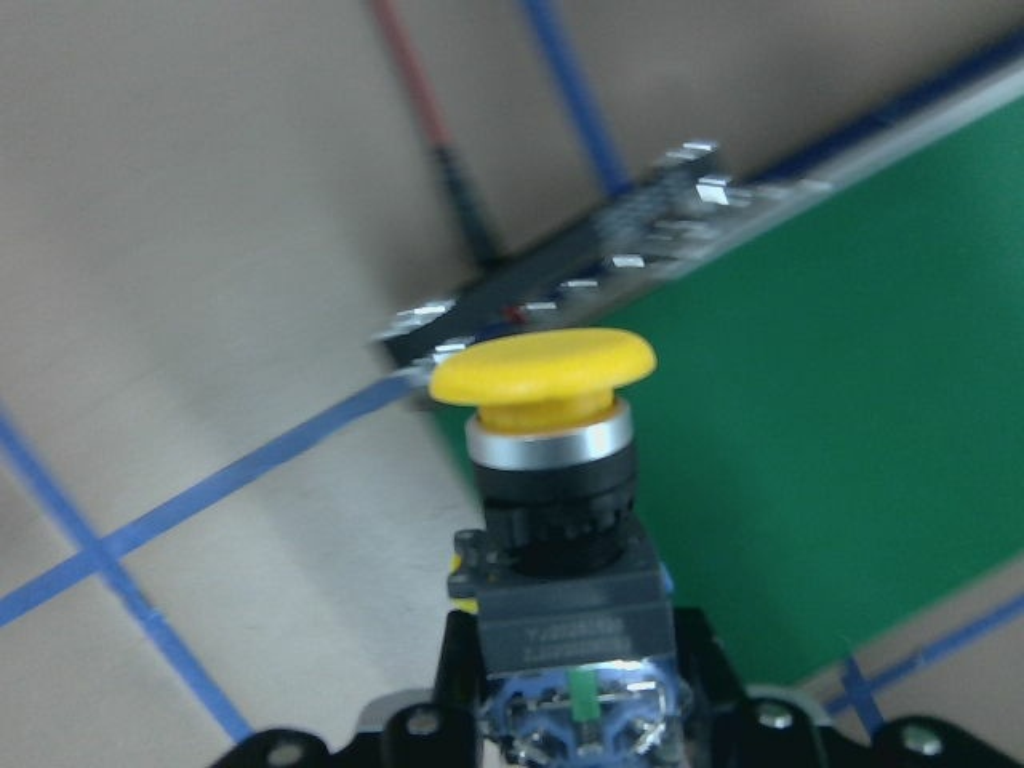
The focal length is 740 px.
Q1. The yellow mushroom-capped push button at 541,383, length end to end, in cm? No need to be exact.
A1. 4

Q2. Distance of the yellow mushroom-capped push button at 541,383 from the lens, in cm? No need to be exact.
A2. 13

